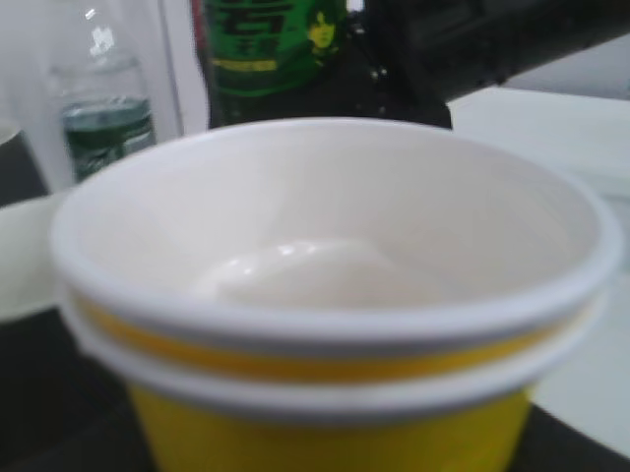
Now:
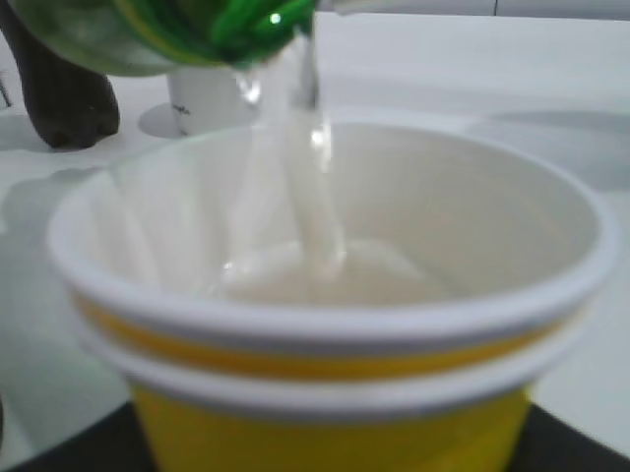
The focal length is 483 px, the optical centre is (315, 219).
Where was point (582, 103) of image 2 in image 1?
out of view
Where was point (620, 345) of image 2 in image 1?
out of view
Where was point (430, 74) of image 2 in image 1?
[561, 150]
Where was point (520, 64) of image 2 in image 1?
out of view
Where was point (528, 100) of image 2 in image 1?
out of view
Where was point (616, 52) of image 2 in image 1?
out of view
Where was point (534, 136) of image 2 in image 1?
out of view
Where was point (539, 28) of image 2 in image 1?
out of view
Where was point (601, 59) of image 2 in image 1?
out of view
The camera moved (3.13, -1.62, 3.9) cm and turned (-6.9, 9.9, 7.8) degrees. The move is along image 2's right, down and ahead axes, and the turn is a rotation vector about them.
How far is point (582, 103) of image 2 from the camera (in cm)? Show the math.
In image 1: out of view, so can't triangulate
Estimated depth ~ 38.0 cm
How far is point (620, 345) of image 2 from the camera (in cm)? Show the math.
In image 1: out of view, so can't triangulate
Estimated depth ~ 18.6 cm
